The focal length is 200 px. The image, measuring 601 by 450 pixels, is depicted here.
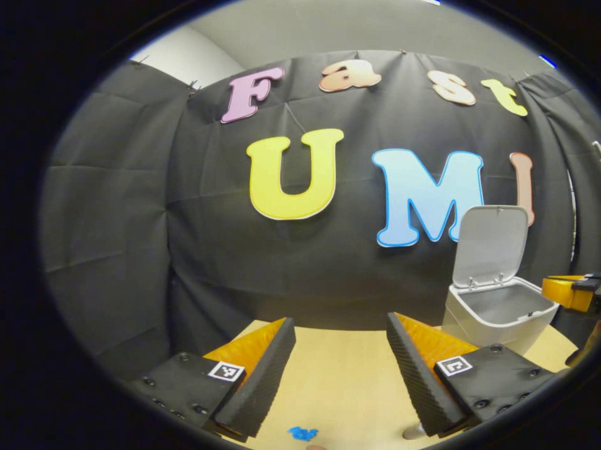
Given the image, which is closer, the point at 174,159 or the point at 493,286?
the point at 493,286

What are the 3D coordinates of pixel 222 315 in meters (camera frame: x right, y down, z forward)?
(-0.355, 0.433, 0.738)

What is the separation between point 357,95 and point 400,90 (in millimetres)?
164

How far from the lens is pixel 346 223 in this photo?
1.951 feet

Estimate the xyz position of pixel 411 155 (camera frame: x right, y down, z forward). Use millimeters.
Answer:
(337, -253, 523)

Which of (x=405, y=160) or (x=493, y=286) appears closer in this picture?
(x=493, y=286)

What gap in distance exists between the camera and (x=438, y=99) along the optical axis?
0.442m

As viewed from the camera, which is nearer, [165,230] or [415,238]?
[415,238]

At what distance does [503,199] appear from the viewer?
0.361 m

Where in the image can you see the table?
(336, 387)

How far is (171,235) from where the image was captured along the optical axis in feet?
2.670

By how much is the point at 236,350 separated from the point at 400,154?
0.660m

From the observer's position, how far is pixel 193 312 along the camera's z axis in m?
0.792

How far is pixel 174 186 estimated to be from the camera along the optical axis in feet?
2.663

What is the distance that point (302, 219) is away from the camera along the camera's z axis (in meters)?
0.632

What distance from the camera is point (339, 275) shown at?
0.598 m

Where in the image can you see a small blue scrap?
[302, 432]

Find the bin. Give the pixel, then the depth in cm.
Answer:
[480, 325], 17.2 cm

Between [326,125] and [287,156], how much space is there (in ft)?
0.612

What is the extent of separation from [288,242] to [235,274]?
259 millimetres
